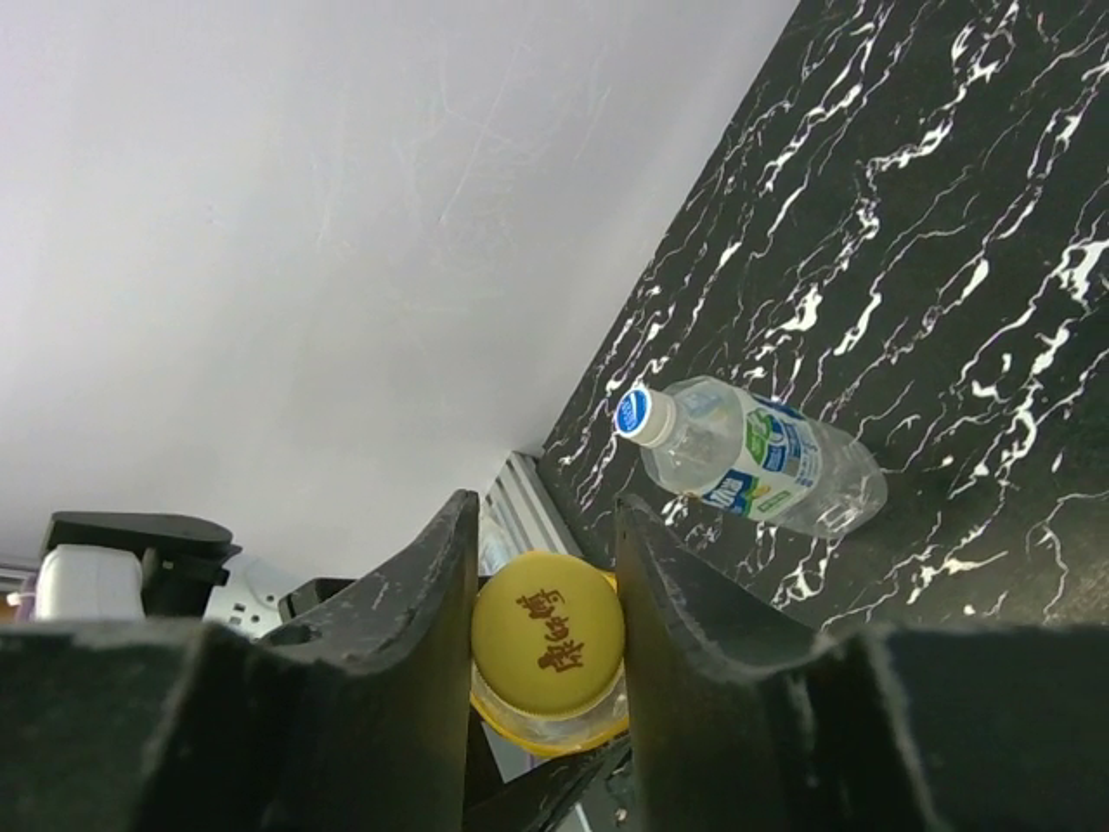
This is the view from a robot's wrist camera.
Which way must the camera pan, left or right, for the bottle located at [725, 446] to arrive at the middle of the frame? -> right
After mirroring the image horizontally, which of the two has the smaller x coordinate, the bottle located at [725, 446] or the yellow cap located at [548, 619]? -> the bottle
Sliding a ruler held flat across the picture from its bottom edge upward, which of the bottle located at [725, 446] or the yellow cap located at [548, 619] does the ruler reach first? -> the yellow cap
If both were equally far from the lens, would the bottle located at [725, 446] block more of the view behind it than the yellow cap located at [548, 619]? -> yes
